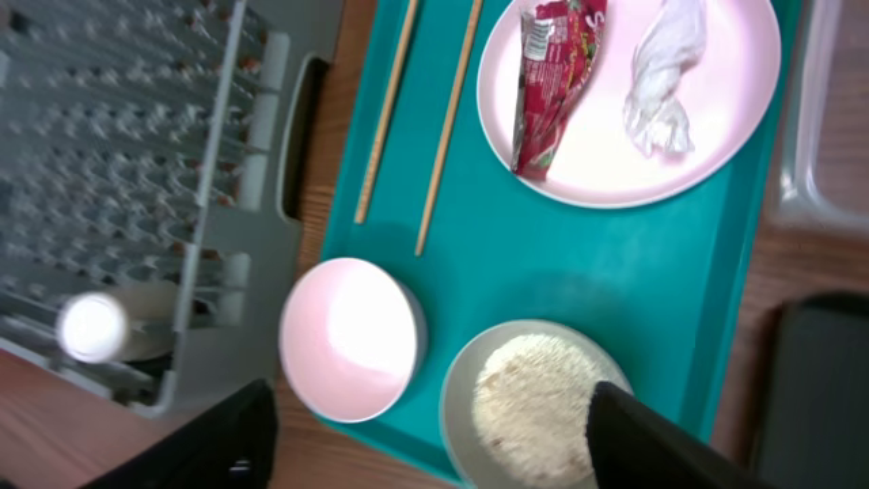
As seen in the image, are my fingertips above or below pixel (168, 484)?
Above
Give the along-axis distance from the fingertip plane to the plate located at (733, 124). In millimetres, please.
About 203mm
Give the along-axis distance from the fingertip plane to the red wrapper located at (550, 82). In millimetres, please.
About 255mm
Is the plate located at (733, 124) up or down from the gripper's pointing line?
Up
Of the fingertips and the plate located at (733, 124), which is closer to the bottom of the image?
The fingertips
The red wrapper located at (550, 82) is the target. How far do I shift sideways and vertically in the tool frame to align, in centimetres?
8.2cm right and 4.6cm up
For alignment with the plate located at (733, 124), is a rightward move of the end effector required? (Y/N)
Y
